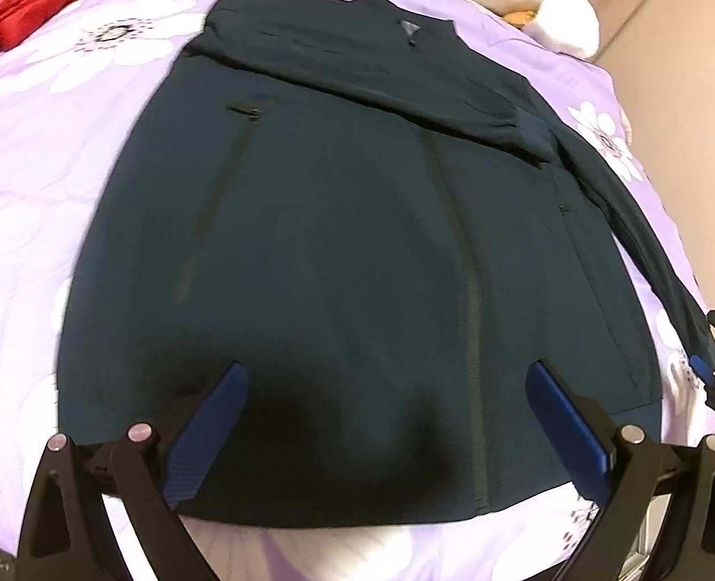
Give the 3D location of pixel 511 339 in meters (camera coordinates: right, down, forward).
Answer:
(0.107, 0.036, 0.221)

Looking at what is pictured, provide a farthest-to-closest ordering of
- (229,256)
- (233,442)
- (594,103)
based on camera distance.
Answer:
(594,103) → (229,256) → (233,442)

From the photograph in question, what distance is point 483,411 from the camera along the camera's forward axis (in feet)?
0.631

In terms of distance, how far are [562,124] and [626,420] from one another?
436 millimetres

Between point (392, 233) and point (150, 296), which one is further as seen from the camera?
point (392, 233)

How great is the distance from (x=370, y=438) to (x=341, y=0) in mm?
587

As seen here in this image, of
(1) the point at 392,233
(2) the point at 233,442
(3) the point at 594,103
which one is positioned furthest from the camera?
(3) the point at 594,103

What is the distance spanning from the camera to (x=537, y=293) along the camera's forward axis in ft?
0.817

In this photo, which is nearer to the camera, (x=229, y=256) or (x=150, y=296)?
(x=150, y=296)

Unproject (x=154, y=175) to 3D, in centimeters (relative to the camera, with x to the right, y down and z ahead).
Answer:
(-13.6, -7.2, 18.9)

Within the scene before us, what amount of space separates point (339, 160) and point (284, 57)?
6.13 inches

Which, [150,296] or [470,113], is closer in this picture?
[150,296]

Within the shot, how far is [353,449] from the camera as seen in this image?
162mm

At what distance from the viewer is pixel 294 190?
22.1 centimetres

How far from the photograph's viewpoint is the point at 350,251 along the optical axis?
213 millimetres

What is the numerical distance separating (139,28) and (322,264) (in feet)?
1.349

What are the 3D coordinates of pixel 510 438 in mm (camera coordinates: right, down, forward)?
(96, 97, 190)

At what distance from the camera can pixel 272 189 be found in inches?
8.47

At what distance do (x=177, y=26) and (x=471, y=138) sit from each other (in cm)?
39.5

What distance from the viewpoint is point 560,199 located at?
1.109ft

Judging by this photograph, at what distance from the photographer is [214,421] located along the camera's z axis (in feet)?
0.288

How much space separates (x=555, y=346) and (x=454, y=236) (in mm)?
118

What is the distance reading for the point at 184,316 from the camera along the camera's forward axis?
0.162 m
